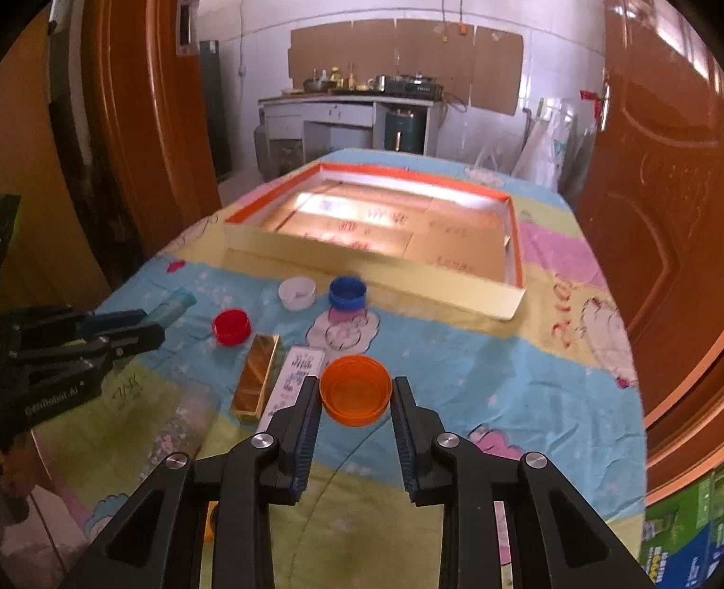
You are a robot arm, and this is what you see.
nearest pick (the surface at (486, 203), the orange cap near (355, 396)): the orange cap near (355, 396)
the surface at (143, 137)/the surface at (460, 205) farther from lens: the surface at (460, 205)
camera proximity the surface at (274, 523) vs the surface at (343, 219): the surface at (274, 523)
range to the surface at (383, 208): 35.7 cm
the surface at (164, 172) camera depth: 28.3 cm
